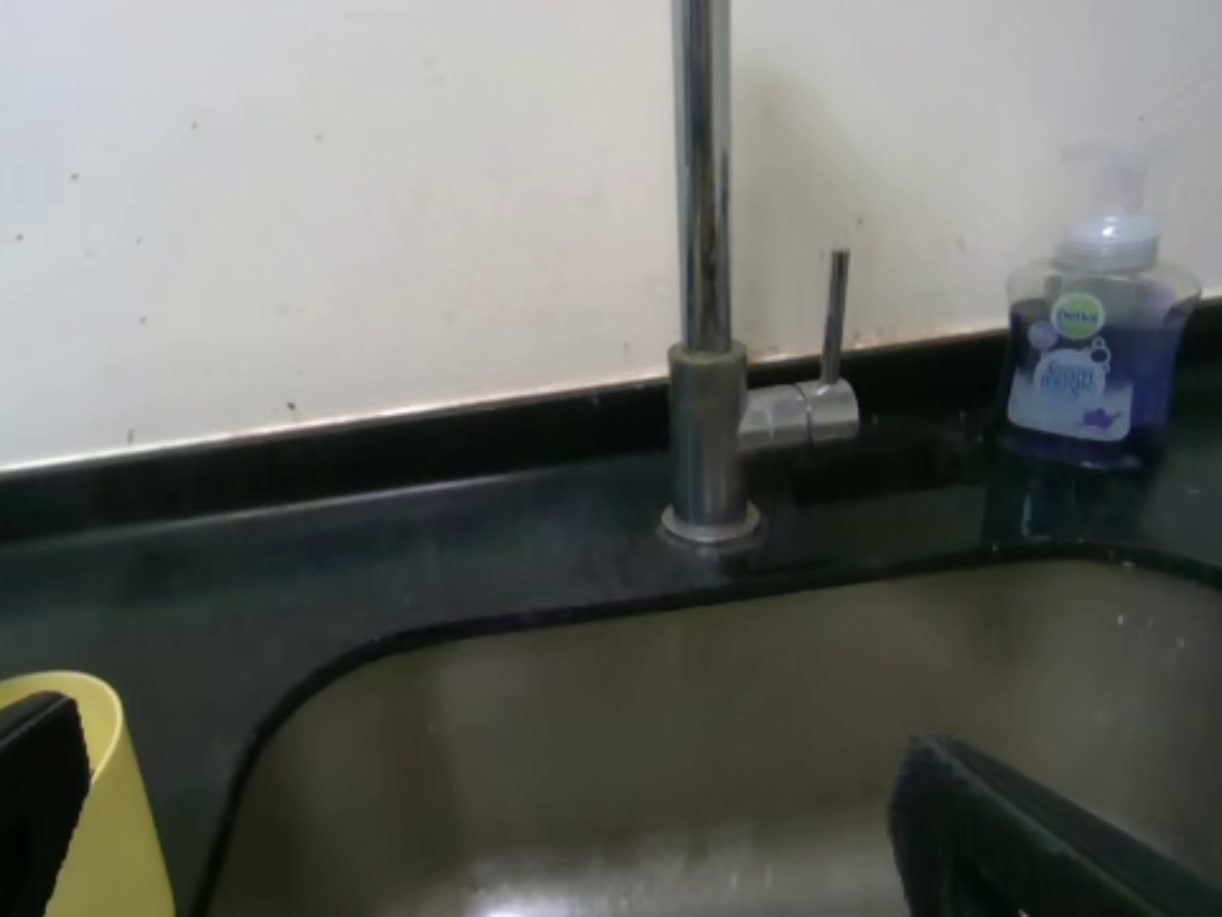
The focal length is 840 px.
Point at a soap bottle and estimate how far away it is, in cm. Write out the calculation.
Pixel: (1106, 304)
Edge pixels: (1061, 461), (1136, 159)
Size in pixels = √((1136 − 1061)² + (461 − 159)²) = 311 px
True size ≈ 15.6 cm
Distance = focal length × true size ÷ size in pixels = 840 × 15.6 ÷ 311 = 42.1 cm
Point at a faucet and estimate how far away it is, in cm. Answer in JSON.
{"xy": [731, 421], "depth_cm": 40.2}
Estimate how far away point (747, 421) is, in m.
0.41
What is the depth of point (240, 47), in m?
0.42
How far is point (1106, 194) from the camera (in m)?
0.42
